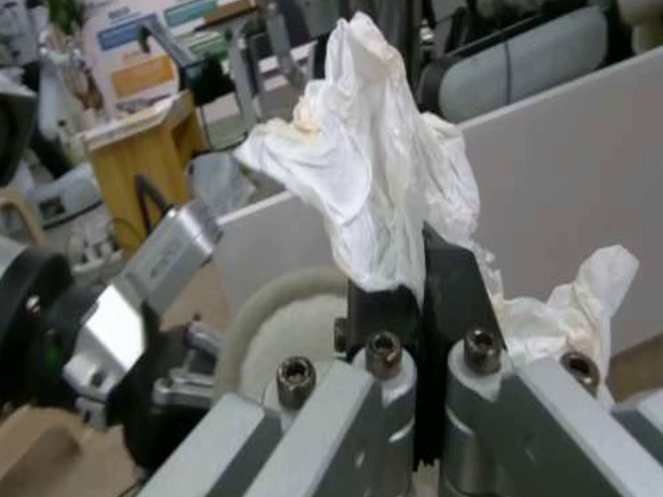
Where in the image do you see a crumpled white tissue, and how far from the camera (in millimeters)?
(372, 169), 113 millimeters

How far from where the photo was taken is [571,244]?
710 mm

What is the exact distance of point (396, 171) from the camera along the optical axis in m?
0.114

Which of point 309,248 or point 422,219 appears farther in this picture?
point 309,248

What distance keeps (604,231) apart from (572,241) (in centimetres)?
5.8

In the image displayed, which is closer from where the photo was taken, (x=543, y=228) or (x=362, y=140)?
(x=362, y=140)

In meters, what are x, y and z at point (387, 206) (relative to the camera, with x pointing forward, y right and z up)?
(0.112, 0.014, 0.008)

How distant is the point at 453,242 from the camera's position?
0.124 m

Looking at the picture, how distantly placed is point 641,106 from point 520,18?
761 mm

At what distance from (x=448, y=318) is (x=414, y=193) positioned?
3.0 centimetres

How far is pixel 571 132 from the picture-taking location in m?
0.664

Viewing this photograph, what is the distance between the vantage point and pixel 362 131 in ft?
0.371

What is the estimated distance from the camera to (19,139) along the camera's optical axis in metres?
0.332

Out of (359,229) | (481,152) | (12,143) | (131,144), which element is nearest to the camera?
(359,229)

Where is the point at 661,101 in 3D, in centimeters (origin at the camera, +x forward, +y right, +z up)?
(66.5, 53.6, 17.9)

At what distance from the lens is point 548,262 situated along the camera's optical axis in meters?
0.714

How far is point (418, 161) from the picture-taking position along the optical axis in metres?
0.121

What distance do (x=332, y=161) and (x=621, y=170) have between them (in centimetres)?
75.4
